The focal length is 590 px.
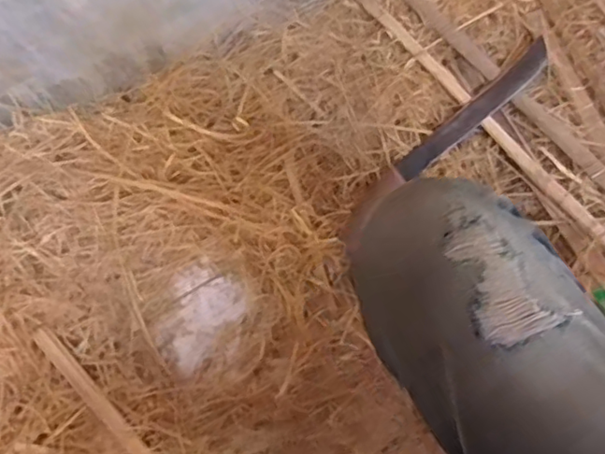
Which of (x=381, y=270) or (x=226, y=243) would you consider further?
(x=226, y=243)

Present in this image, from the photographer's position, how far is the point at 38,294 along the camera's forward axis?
85.5cm

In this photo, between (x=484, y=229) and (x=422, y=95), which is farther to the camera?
(x=422, y=95)

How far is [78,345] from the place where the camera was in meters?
0.84

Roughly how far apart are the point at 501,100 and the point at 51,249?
2.192 feet

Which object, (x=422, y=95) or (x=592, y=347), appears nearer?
(x=592, y=347)

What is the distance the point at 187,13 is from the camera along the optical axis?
81.6 centimetres

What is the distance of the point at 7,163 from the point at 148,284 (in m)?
0.25

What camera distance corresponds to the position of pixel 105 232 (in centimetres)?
85.2

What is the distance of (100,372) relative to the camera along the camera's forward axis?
83.1cm

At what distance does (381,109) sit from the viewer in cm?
82.6

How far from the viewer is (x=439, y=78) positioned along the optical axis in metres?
0.85

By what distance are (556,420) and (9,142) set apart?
75.3 cm

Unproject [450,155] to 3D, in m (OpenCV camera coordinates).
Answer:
(0.210, -0.101, 0.811)

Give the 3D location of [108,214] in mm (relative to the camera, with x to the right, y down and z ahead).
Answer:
(-269, -18, 849)

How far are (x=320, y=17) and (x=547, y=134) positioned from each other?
370 millimetres

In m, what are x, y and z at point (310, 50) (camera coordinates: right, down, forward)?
(0.015, -0.259, 0.866)

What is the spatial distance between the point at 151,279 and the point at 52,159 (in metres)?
0.22

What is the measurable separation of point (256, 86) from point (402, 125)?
0.713 ft

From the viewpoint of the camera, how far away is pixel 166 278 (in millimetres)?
864

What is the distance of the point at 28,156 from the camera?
82.7cm
